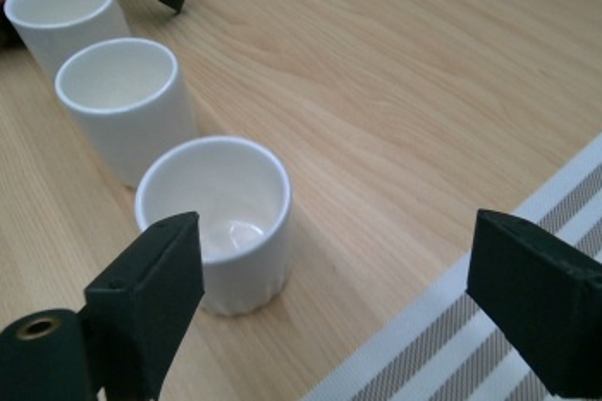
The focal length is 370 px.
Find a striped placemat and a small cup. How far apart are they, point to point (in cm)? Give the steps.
Striped placemat: pixel (439, 365), depth ~ 18.2 cm
Small cup: pixel (121, 81), depth ~ 21.9 cm
Offset across the image ~ 23.1 cm
Depth offset = 21.9 - 18.2 = 3.7 cm
Total distance = sqrt(offset across the image**2 + depth offset**2) = sqrt(23.1**2 + 3.7**2) = 23.4 cm
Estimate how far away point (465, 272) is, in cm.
20.9
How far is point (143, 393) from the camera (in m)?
0.07
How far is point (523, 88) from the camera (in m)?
0.30
